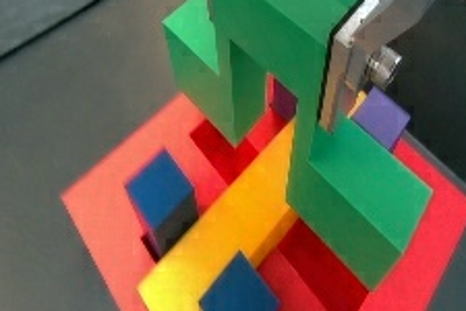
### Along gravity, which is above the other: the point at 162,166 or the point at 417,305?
It's the point at 162,166.

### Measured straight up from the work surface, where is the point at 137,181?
It's 10.8 cm up.

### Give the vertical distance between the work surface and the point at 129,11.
Its height is 0.0 cm.

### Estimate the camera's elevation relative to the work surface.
It's 28.1 cm up.

